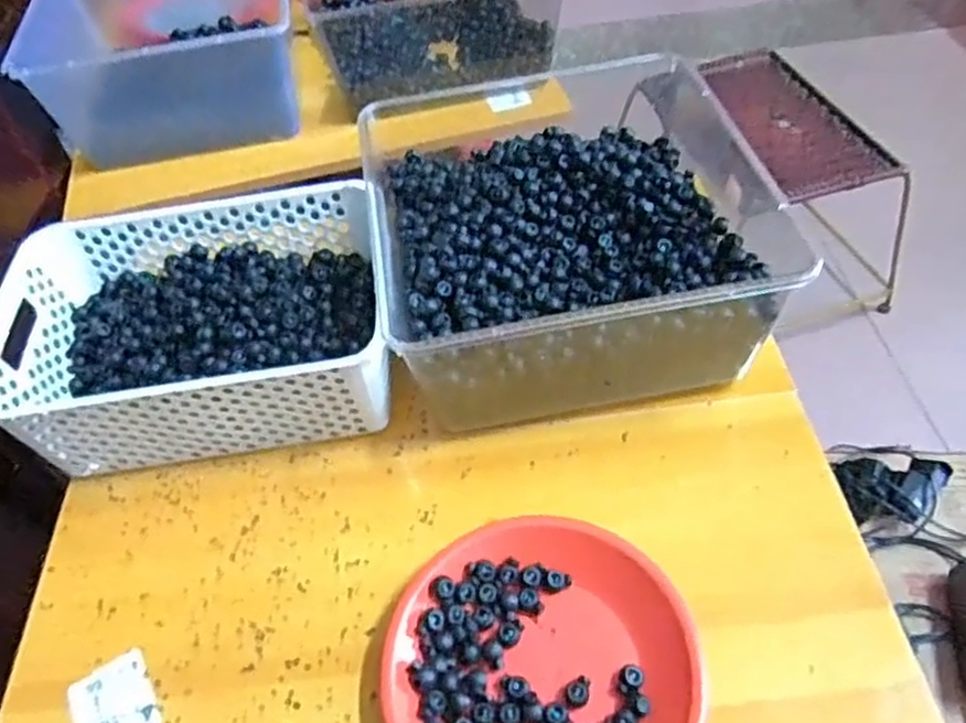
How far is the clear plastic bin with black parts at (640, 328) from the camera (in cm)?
60.8
